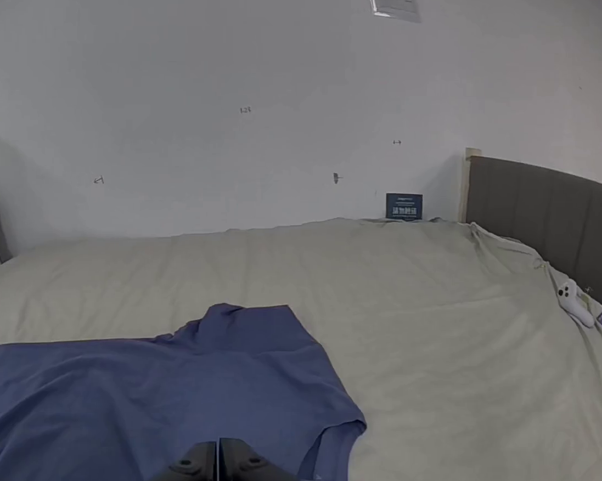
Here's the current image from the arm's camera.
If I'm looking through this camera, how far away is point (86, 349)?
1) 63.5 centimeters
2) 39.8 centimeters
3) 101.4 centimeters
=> 2)
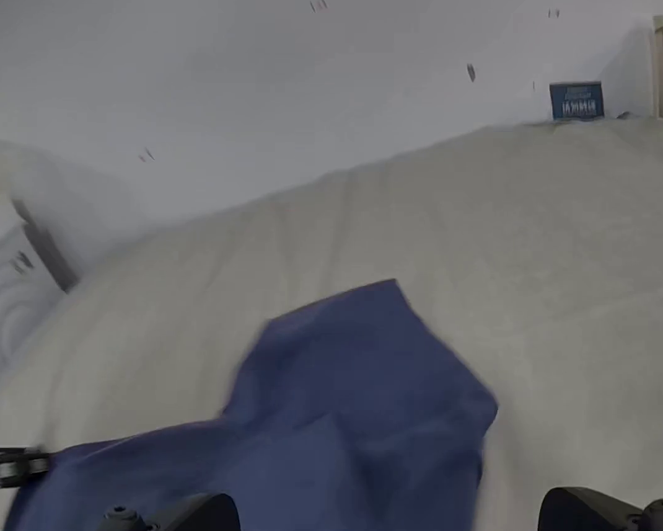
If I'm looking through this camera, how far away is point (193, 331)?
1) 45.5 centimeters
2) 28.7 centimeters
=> 1)
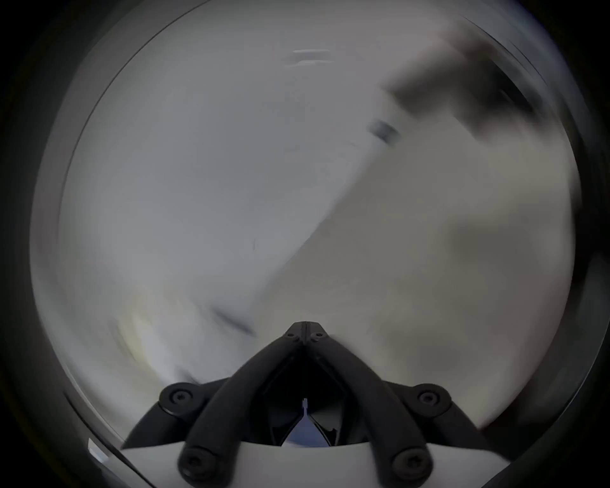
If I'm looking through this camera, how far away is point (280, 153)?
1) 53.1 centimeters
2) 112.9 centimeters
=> 2)
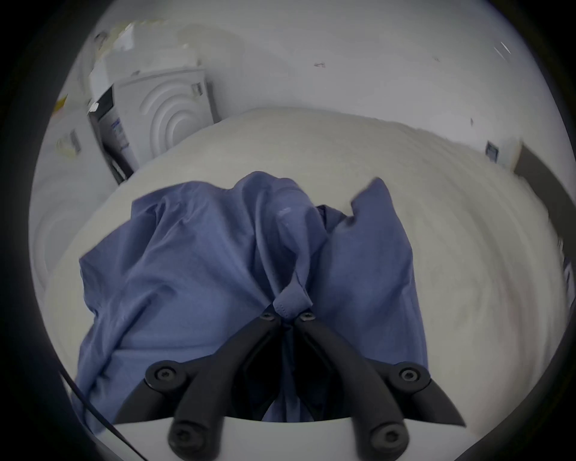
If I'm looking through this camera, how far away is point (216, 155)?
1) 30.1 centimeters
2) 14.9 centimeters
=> 1)
